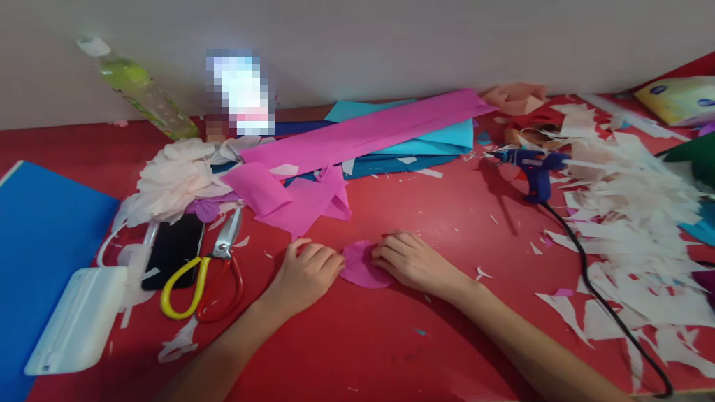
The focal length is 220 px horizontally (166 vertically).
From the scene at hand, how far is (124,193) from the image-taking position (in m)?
0.355

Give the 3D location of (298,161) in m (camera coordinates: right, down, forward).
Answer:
(-0.110, -0.097, 0.396)

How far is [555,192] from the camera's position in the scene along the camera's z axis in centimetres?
44.4

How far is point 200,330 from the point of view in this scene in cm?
26.8

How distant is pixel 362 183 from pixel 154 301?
0.400 meters

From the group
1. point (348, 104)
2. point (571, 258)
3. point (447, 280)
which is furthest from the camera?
point (348, 104)

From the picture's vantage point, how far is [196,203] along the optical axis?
1.125ft

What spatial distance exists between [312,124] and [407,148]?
0.198 metres

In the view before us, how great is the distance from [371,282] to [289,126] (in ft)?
1.304

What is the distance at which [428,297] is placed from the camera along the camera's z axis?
0.316 metres

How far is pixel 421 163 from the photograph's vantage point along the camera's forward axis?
44.5cm

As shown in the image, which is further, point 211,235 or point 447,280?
point 211,235

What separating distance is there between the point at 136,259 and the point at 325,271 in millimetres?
289

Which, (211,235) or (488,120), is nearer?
(211,235)

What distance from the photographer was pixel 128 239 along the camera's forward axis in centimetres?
31.7

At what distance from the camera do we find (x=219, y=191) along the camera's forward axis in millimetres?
347

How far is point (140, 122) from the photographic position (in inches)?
17.46

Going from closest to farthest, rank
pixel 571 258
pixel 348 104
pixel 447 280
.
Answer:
1. pixel 447 280
2. pixel 571 258
3. pixel 348 104

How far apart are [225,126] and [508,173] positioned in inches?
22.78

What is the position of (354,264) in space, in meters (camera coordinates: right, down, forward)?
(-0.005, 0.124, 0.327)

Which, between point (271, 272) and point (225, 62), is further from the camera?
point (225, 62)

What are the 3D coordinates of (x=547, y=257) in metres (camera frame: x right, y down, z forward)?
(0.280, 0.112, 0.375)

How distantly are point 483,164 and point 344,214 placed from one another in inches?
11.84
